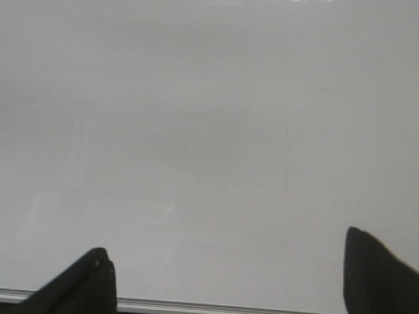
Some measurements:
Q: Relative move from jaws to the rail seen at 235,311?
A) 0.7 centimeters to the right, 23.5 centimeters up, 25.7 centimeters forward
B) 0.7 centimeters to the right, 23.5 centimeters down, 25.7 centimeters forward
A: B) 0.7 centimeters to the right, 23.5 centimeters down, 25.7 centimeters forward
